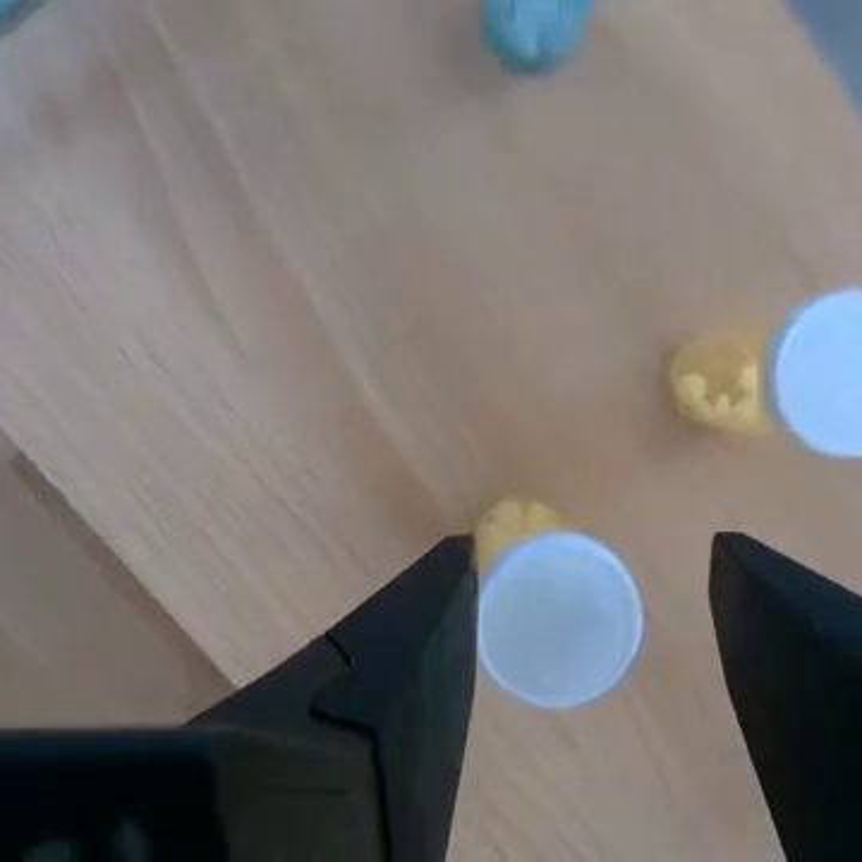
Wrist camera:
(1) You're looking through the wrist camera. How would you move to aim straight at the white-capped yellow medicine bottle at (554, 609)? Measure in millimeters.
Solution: The in-plane displacement between the gripper axis and the white-capped yellow medicine bottle at (554, 609) amounts to 8 millimetres left and 11 millimetres down.
